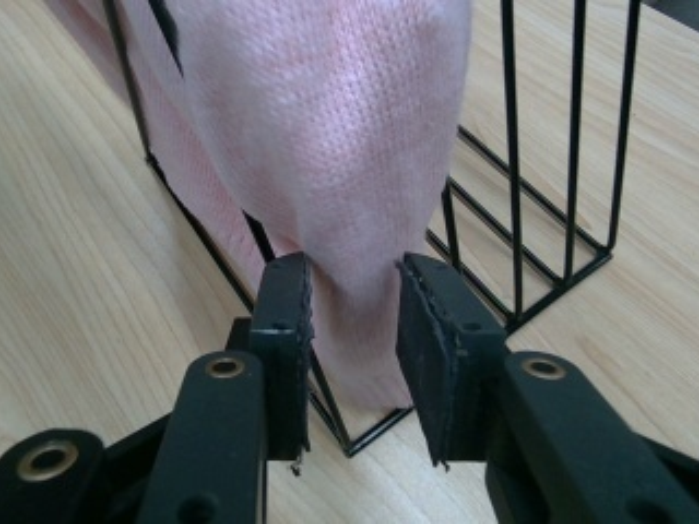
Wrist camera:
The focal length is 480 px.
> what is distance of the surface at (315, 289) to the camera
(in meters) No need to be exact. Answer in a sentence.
That's 0.14 m.
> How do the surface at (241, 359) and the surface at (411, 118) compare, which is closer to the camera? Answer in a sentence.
The surface at (241, 359) is the nearer one.
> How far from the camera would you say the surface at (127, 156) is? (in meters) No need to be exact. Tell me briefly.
Approximately 0.26 m.
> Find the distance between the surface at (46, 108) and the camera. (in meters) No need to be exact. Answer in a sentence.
Its depth is about 0.28 m.
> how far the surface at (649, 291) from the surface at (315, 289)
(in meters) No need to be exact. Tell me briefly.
Roughly 0.18 m.
